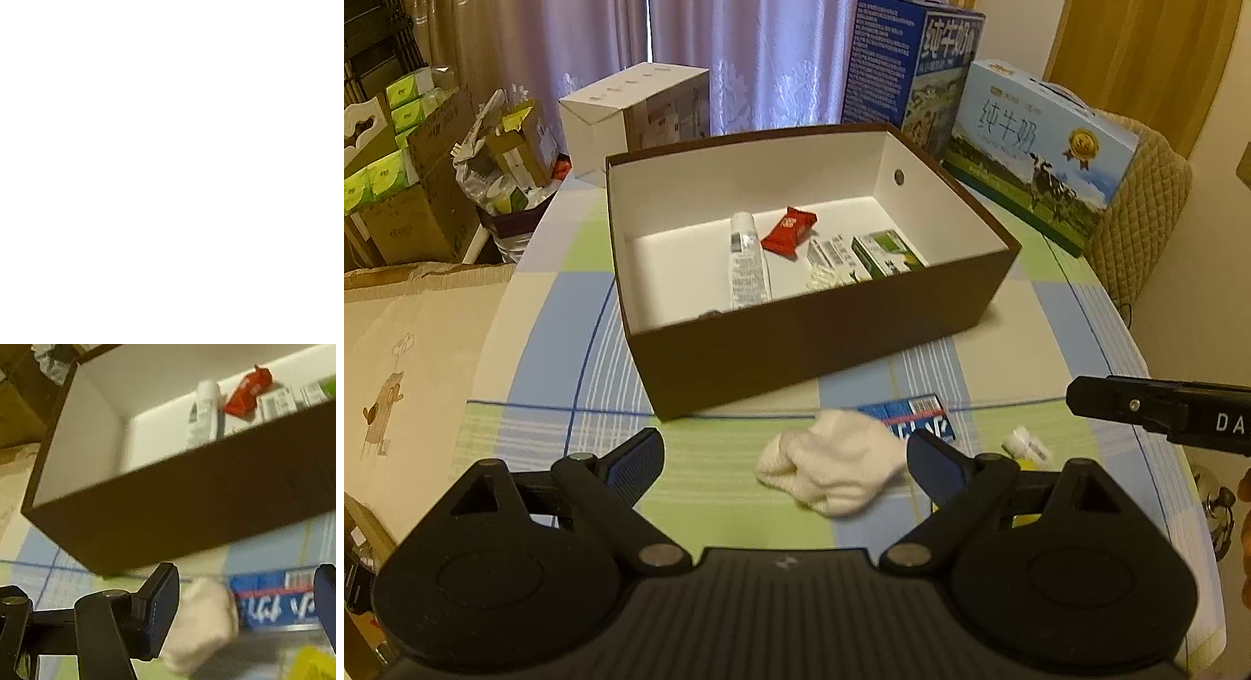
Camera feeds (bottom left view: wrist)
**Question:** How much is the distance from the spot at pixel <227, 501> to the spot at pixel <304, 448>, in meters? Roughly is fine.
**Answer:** 0.08 meters

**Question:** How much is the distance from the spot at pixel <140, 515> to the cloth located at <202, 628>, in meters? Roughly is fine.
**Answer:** 0.11 meters

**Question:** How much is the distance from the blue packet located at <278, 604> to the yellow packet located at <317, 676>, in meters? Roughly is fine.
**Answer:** 0.06 meters

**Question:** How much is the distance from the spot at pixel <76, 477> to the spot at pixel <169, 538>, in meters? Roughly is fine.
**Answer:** 0.14 meters

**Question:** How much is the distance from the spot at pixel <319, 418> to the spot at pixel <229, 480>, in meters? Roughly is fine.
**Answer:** 0.08 meters

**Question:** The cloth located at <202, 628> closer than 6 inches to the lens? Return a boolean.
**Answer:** false

